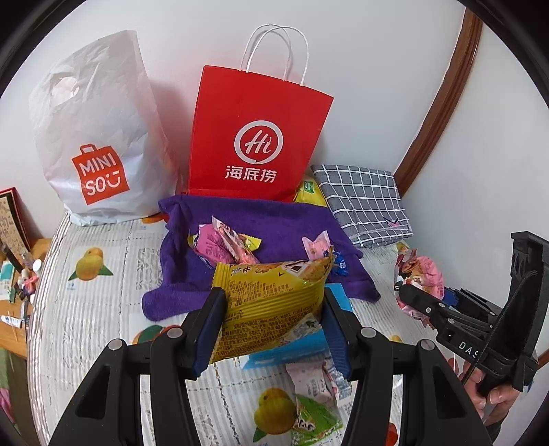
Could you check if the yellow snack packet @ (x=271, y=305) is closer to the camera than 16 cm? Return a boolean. true
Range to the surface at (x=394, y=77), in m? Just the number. 0.367
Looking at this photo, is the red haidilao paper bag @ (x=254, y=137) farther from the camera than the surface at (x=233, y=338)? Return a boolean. true
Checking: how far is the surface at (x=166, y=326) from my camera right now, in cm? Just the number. 23.4
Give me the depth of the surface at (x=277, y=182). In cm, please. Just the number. 40.6
